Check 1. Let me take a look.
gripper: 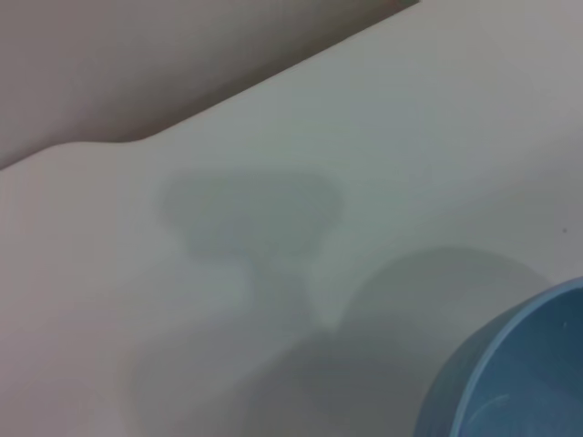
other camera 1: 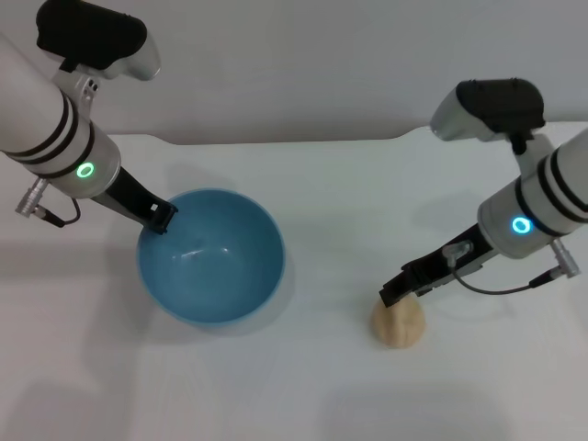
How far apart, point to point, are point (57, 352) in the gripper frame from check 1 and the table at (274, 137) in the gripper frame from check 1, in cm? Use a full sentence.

From point (57, 352) in the gripper frame from check 1 to the table at (274, 137) in the gripper frame from check 1 it is 18.3 cm.

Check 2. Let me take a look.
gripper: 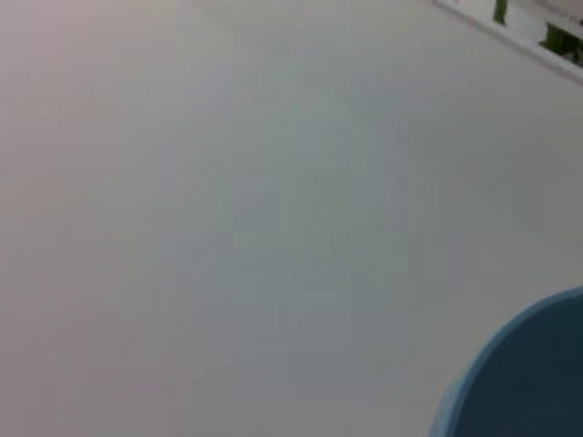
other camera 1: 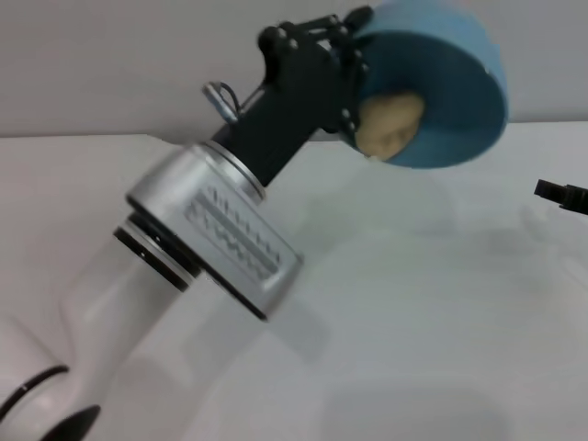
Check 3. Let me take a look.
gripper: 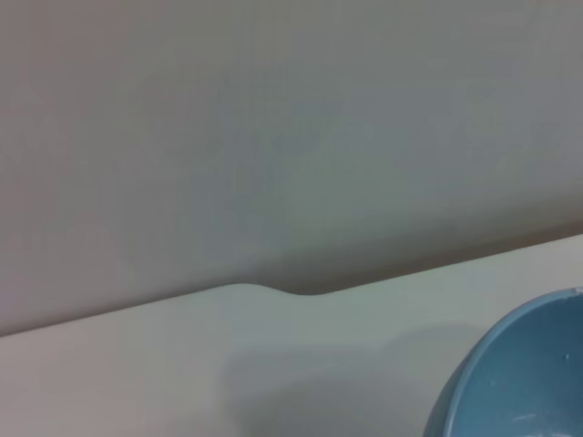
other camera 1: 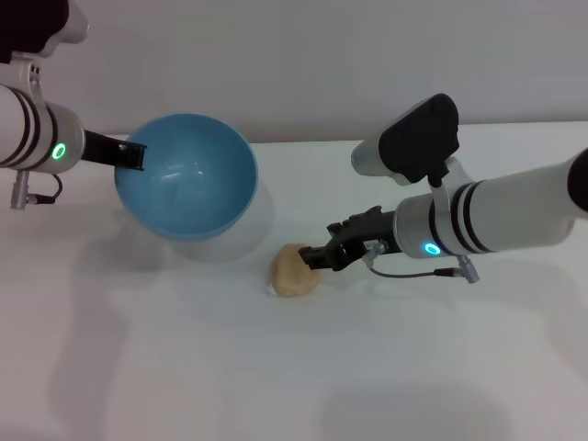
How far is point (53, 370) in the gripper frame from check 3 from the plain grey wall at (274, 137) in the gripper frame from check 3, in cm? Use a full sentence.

The segment joining point (53, 370) in the gripper frame from check 3 and the plain grey wall at (274, 137) in the gripper frame from check 3 has a length of 22.2 cm.

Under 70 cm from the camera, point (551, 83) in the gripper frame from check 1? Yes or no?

yes

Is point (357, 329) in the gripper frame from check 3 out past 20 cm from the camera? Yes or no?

yes

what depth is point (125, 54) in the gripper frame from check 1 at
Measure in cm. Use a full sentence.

The camera is separated from point (125, 54) in the gripper frame from check 1 by 33.8 cm.

